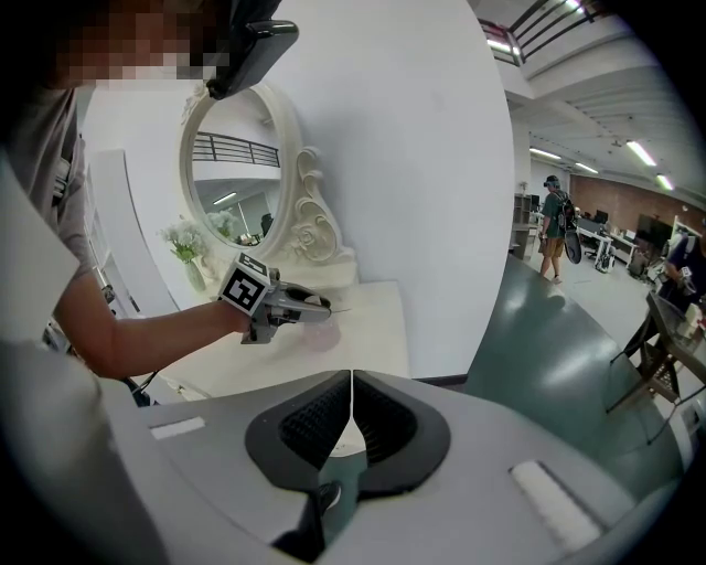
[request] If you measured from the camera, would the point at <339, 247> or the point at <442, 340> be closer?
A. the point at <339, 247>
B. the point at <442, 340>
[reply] A
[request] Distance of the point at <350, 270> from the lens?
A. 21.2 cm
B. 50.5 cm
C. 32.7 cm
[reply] B
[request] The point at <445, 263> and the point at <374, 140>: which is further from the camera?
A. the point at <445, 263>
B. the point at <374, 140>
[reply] A
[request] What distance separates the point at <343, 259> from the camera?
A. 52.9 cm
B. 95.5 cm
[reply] A
